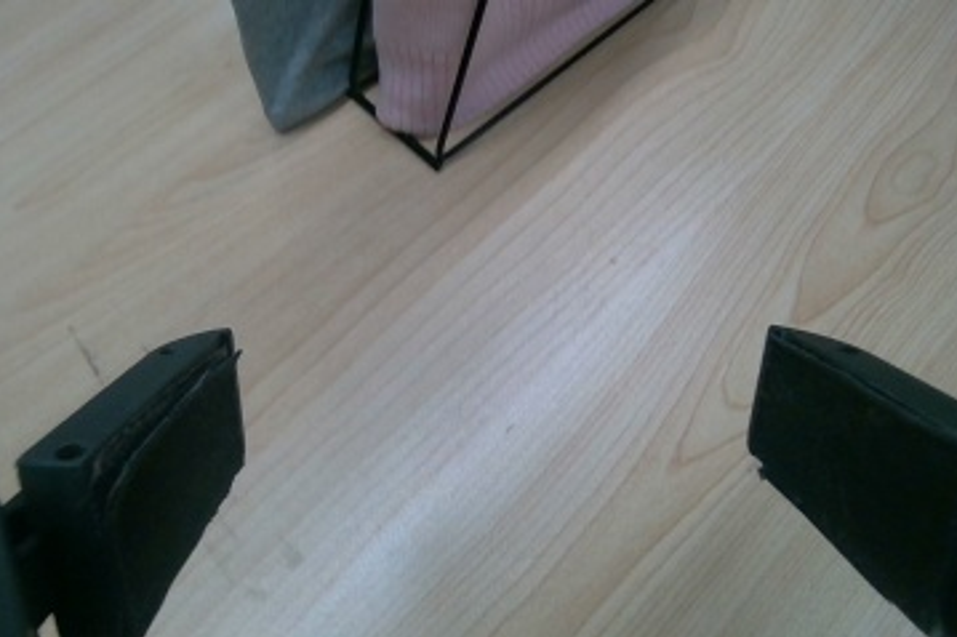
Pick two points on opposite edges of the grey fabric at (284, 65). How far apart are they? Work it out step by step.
True span ≈ 4.4 cm
Edges: (249, 65), (347, 65)
Apparent span = 347 - 249 = 98 px
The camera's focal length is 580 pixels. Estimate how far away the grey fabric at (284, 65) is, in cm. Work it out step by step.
Depth = focal length * true span / apparent span = 580 * 4.4 / 98 = 26.0 cm
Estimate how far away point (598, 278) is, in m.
0.23
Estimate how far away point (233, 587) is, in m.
0.19
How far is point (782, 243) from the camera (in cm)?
22.6
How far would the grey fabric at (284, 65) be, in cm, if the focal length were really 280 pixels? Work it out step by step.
Depth = focal length * true span / apparent span = 280 * 4.4 / 98 = 12.6 cm
